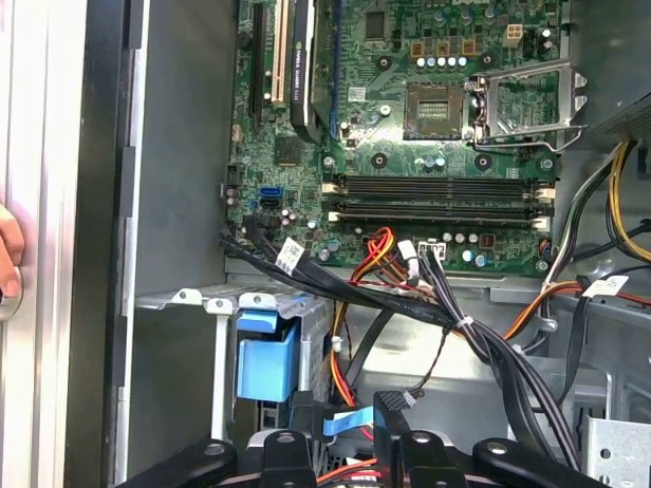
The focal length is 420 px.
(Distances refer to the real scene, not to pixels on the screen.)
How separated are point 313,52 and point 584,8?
0.188 m

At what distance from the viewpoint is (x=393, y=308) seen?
0.257 metres

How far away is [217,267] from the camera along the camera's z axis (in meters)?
0.328

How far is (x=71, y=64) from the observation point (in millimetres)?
386

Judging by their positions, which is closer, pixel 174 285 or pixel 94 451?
pixel 94 451

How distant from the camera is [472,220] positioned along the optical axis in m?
0.290

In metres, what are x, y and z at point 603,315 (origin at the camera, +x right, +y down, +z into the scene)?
(0.141, 0.036, 0.212)

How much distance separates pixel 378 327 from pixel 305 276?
0.072 meters

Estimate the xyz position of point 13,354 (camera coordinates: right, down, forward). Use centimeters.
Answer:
(-29.9, 10.6, 39.1)

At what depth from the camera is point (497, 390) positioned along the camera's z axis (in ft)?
1.039

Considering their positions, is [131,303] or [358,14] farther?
[358,14]

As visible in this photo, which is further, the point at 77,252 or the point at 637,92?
the point at 637,92

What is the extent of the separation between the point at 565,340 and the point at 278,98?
0.258m

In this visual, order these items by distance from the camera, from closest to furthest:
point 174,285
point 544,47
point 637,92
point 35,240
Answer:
point 637,92 < point 174,285 < point 544,47 < point 35,240

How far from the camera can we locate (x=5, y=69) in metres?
0.398

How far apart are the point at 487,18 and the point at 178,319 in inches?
12.02

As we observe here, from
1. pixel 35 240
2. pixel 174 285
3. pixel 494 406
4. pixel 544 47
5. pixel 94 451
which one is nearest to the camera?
pixel 94 451

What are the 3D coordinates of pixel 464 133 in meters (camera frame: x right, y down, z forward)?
(0.102, -0.081, 0.308)

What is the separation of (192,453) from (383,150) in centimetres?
26.0

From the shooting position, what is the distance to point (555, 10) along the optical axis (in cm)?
29.8

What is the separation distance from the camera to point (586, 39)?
0.910 feet

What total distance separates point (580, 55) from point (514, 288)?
6.52 inches

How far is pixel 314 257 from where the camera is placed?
12.73 inches
